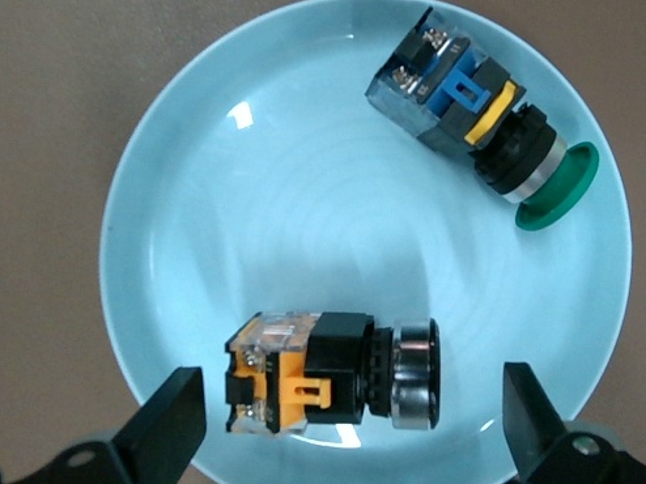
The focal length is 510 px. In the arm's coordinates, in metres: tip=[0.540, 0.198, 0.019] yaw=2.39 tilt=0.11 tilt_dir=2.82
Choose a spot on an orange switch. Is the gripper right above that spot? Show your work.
Orange switch: pixel (319, 374)
Spot straight below the gripper: (356, 375)
Gap right in the picture ≈ -0.012 m
Gap up in the picture ≈ 0.004 m
Picture right, in the arm's axes = (cos(yaw), sin(yaw)) = (cos(2.39), sin(2.39)) = (-0.731, 0.683)
Picture up, in the arm's axes = (-sin(yaw), cos(yaw)) = (-0.683, -0.731)
Move = gap right × picture right + gap up × picture up = -0.012 × (-0.731, 0.683) + 0.004 × (-0.683, -0.731) = (0.006, -0.011) m
Goal = tip + move = (0.540, 0.198) + (0.006, -0.011) = (0.546, 0.187) m
Length of the move = √(0.006² + (-0.011)²) = 0.013 m
Lined up (within 0.02 m)? 0.013 < 0.02, so yes
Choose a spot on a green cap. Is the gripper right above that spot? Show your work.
Green cap: pixel (561, 189)
Spot straight below the gripper: (356, 375)
Gap right in the picture ≈ 0.071 m
Gap up in the picture ≈ 0.058 m
Picture right, in the arm's axes = (cos(yaw), sin(yaw)) = (cos(2.39), sin(2.39)) = (-0.731, 0.683)
Picture up, in the arm's axes = (-sin(yaw), cos(yaw)) = (-0.683, -0.731)
Move = gap right × picture right + gap up × picture up = 0.071 × (-0.731, 0.683) + 0.058 × (-0.683, -0.731) = (-0.092, 0.006) m
Goal = tip + move = (0.540, 0.198) + (-0.092, 0.006) = (0.448, 0.204) m
Length of the move = √((-0.092)² + 0.006²) = 0.092 m
Lined up (within 0.02 m)? 0.092 ≥ 0.02, so no
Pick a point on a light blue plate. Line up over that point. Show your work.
Light blue plate: pixel (293, 191)
Spot straight below the gripper: (356, 375)
Gap right in the picture ≈ -0.021 m
Gap up in the picture ≈ 0.059 m
Picture right, in the arm's axes = (cos(yaw), sin(yaw)) = (cos(2.39), sin(2.39)) = (-0.731, 0.683)
Picture up, in the arm's axes = (-sin(yaw), cos(yaw)) = (-0.683, -0.731)
Move = gap right × picture right + gap up × picture up = -0.021 × (-0.731, 0.683) + 0.059 × (-0.683, -0.731) = (-0.025, -0.057) m
Goal = tip + move = (0.540, 0.198) + (-0.025, -0.057) = (0.515, 0.141) m
Length of the move = √((-0.025)² + (-0.057)²) = 0.062 m
Lined up before the move (within 0.02 m)? 0.062 ≥ 0.02, so no
